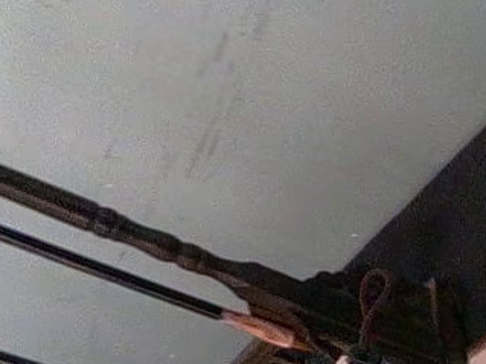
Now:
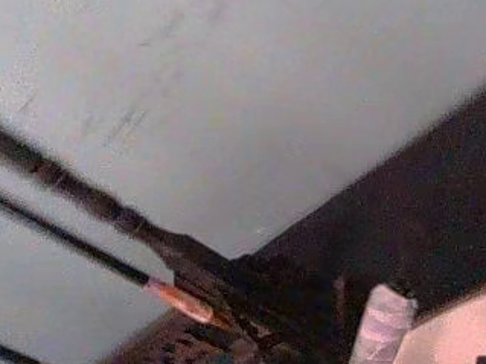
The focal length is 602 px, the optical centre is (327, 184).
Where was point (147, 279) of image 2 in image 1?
[220, 312]
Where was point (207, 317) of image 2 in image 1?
[289, 342]
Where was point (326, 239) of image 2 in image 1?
[418, 237]
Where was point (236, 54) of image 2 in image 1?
[290, 64]
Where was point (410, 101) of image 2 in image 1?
[481, 77]
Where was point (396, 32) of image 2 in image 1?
[450, 8]
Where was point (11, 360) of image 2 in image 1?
out of view
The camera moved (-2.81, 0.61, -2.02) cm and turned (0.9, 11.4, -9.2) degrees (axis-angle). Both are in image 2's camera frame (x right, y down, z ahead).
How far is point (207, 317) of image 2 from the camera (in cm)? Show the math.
Same point in image 1: (289, 342)
Lens distortion: small
Corrected for the turn = (289, 342) rotated by (-0.9, -11.4, 9.2) degrees = (139, 340)
Parallax in x = 139 - 207 = -68 px
Pixels from centre = 139 - 327 = -188 px
Depth = (focal length * move right - pixels from centre * move ahead) / parallax = (602 * (-2.81) - (-188) * (-2.02)) / (-68) = (-1691.62 - 379.76) / (-68) = -2071.38 / (-68) = 30.5 cm
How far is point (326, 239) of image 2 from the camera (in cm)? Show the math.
Same point in image 1: (418, 237)
Lens distortion: small
Corrected for the turn = (418, 237) rotated by (-0.9, -11.4, 9.2) degrees = (288, 250)
Parallax in x = 288 - 326 = -38 px
Pixels from centre = 288 - 327 = -39 px
Depth = (focal length * move right - pixels from centre * move ahead) / parallax = (602 * (-2.81) - (-39) * (-2.02)) / (-38) = (-1691.62 - 78.78) / (-38) = -1770.4 / (-38) = 46.6 cm
